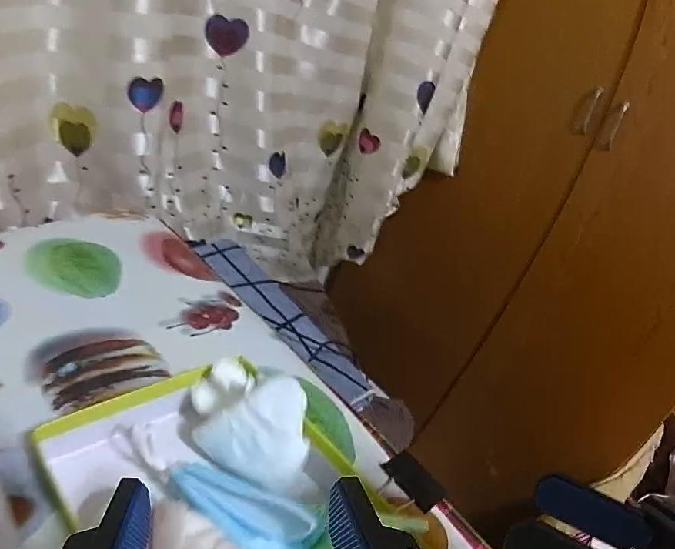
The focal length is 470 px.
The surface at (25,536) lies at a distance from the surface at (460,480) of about one hundred two centimetres.
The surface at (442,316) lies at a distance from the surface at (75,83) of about eighty-one centimetres.
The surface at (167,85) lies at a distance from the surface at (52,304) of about thirty-four centimetres.
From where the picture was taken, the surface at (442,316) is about one hundred centimetres away.
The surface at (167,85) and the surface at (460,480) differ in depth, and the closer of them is the surface at (167,85).
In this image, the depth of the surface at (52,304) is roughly thirty-three centimetres.
